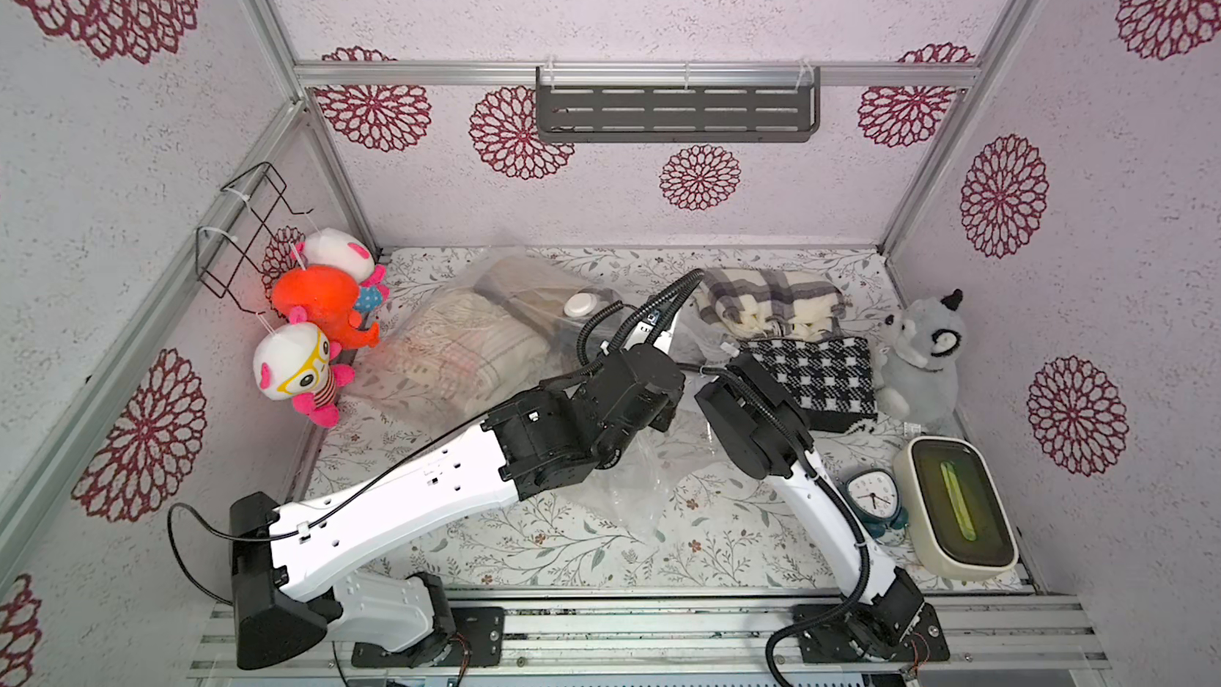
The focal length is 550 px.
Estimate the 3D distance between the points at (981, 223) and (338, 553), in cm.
110.6
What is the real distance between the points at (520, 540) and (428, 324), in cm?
41.4
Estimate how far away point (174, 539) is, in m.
0.45
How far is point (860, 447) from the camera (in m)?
0.94
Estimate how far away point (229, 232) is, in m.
0.76
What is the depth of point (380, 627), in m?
0.56
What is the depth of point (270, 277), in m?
0.91
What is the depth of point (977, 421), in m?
1.01
